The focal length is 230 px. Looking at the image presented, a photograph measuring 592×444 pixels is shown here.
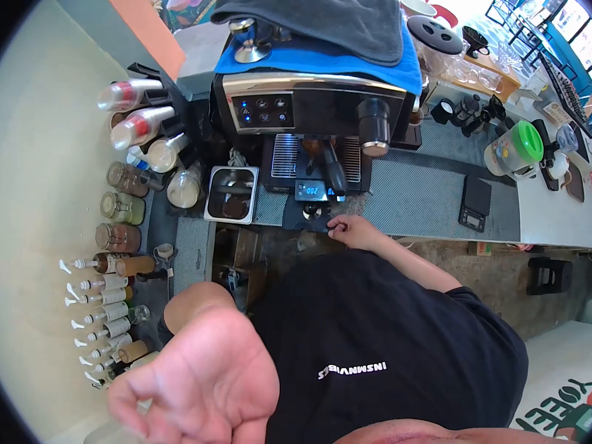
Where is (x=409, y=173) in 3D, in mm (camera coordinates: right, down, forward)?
(392, -168, 703)

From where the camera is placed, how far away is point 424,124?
69.6 cm

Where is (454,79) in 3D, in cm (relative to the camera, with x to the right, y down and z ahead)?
(54.9, -50.6, 53.3)

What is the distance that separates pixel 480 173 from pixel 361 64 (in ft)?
2.537

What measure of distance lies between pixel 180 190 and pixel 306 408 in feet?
1.968

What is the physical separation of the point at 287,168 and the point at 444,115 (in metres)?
0.664

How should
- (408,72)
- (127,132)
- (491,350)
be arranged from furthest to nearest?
(127,132), (408,72), (491,350)

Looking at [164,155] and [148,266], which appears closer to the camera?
[164,155]

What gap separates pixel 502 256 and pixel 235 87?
2.243 m

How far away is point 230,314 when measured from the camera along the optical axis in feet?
0.538

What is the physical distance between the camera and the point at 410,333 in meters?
0.212

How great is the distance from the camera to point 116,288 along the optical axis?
0.656 metres

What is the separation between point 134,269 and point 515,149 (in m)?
1.380

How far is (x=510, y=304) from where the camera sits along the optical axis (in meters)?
1.111

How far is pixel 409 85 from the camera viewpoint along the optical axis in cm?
23.5

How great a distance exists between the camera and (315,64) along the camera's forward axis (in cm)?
25.0

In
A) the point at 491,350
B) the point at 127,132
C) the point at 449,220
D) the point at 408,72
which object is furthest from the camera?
the point at 449,220

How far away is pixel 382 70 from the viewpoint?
0.236m

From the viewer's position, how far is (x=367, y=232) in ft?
1.707

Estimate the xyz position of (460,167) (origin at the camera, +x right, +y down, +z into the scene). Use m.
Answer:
(0.614, -0.205, 0.674)

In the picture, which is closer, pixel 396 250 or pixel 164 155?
pixel 396 250

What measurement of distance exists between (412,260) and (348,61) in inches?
16.01

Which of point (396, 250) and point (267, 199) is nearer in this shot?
point (396, 250)
